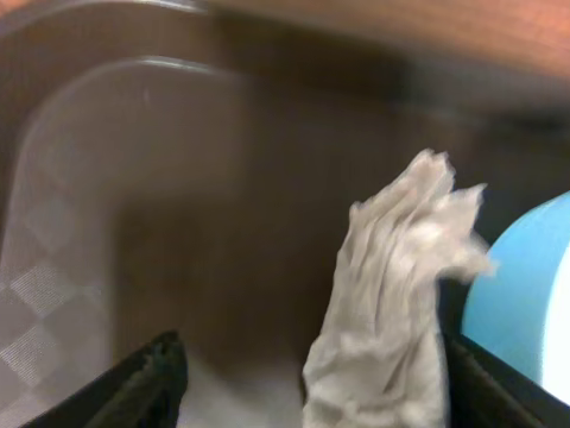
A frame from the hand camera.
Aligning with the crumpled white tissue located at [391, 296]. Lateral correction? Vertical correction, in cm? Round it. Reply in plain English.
2 cm to the right and 2 cm up to line up with the crumpled white tissue located at [391, 296].
